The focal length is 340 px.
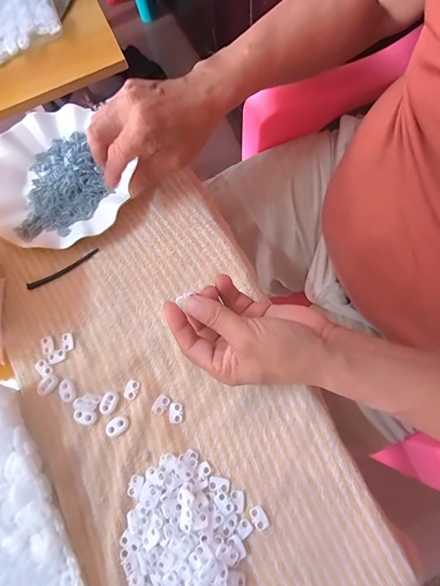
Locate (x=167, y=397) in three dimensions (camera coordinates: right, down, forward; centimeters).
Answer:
(-5.1, 10.2, 33.2)

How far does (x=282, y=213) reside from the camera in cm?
43.3

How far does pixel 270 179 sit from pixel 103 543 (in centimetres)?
42.5

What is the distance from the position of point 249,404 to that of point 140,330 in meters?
0.133

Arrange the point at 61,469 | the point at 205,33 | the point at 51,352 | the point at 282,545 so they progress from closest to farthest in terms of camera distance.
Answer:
the point at 282,545
the point at 61,469
the point at 51,352
the point at 205,33

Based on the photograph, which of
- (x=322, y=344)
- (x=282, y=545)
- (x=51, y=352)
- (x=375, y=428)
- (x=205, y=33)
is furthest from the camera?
(x=205, y=33)

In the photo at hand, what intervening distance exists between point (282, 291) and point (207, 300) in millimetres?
256

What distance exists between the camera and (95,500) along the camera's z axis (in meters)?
0.311

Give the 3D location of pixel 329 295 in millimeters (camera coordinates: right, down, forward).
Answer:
(135, 3, 420)

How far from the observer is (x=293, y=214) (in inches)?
17.06

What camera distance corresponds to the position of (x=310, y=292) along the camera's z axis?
1.566 feet

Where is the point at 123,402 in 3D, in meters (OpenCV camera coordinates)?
(-0.094, 0.107, 0.333)

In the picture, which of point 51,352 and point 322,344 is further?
point 51,352

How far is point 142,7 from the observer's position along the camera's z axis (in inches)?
47.34

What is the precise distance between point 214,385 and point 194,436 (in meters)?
0.050

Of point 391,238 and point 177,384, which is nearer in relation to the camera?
point 391,238

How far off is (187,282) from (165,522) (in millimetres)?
222

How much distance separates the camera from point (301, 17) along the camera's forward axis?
334mm

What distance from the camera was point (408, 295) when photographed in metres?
0.289

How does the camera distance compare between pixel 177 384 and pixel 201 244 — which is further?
pixel 201 244

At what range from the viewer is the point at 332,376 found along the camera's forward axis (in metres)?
0.259

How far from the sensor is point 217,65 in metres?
0.338

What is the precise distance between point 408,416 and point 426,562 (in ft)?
2.148
